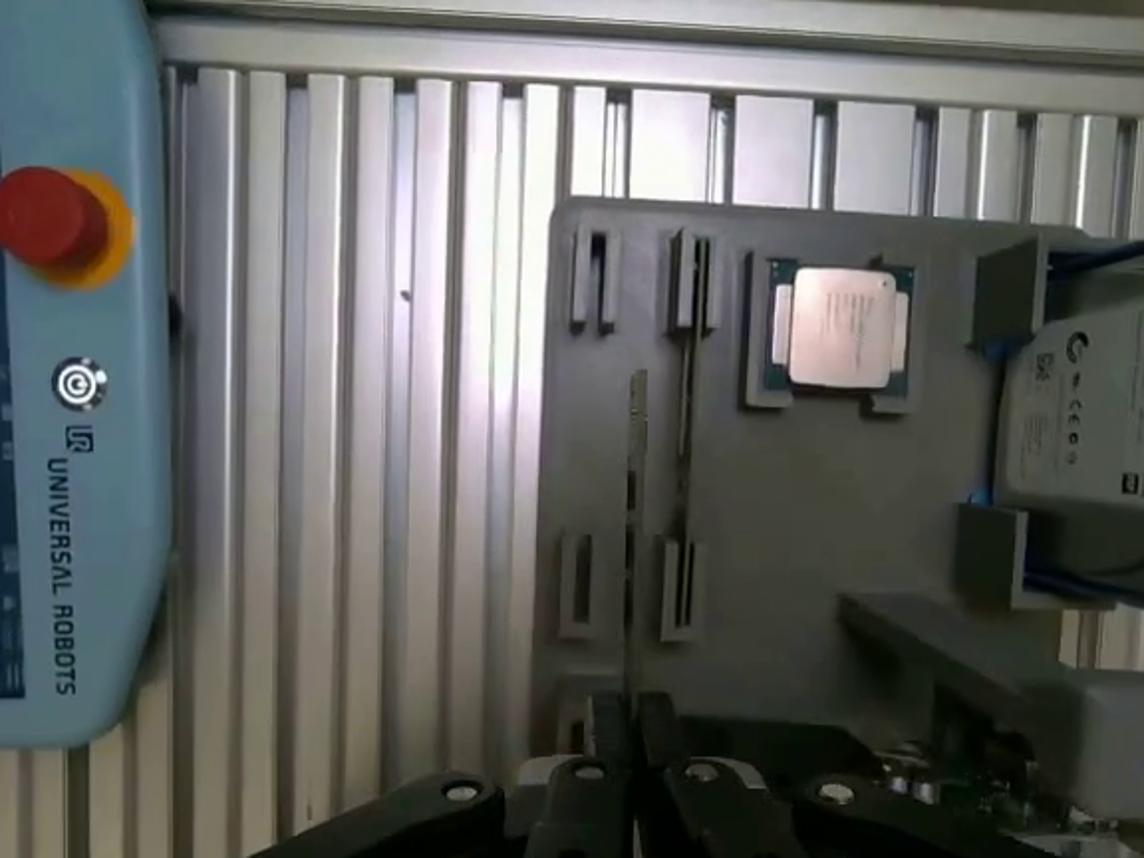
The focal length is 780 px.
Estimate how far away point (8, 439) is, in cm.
25.5
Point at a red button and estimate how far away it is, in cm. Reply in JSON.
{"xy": [48, 221], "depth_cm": 22.9}
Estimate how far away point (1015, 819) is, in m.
0.228
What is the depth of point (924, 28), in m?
0.295
